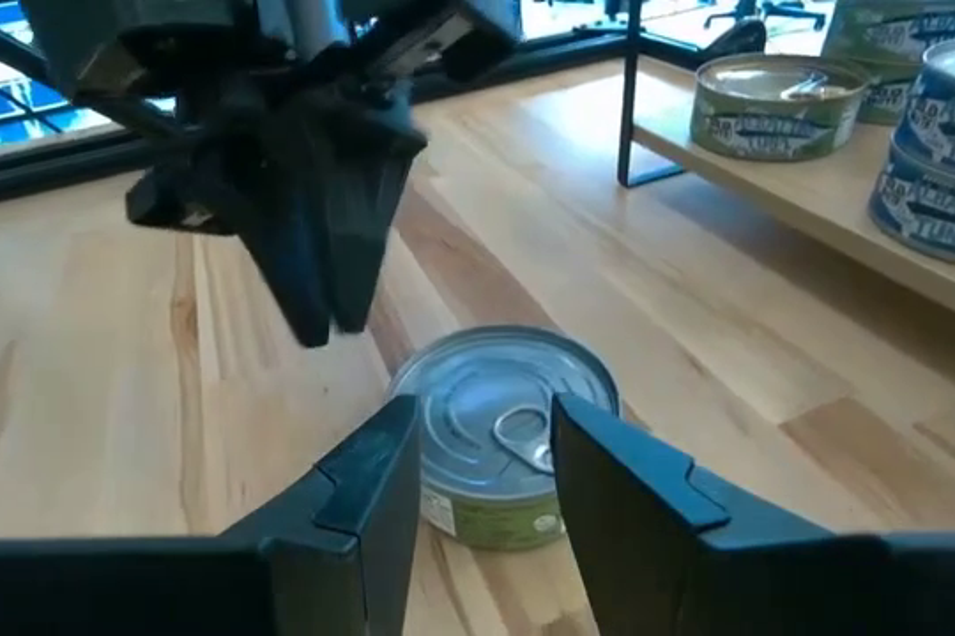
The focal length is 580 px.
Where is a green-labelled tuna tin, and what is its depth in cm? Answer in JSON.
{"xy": [485, 377], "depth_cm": 21.8}
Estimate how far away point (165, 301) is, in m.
0.347
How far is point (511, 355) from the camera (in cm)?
22.6
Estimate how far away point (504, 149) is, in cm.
47.7
